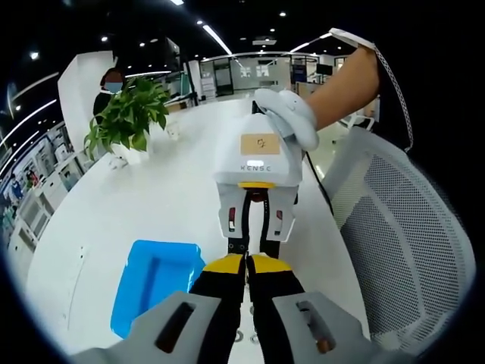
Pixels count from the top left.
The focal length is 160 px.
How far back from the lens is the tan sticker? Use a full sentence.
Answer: From the lens, the tan sticker is about 10.2cm away.
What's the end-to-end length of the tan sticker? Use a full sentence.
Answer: The maximum extent of the tan sticker is roughly 2.6cm.
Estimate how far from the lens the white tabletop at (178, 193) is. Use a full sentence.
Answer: Measured from the camera, the white tabletop is 37.6cm away.
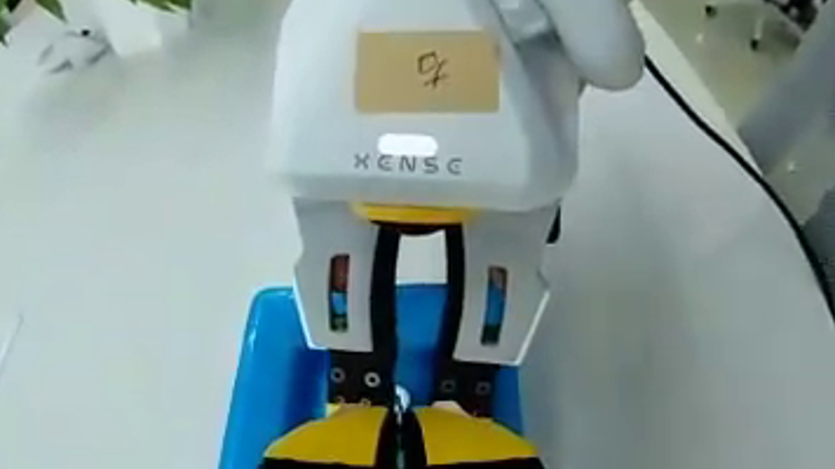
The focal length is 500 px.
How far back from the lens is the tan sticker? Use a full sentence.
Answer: From the lens, the tan sticker is about 8.8cm away.
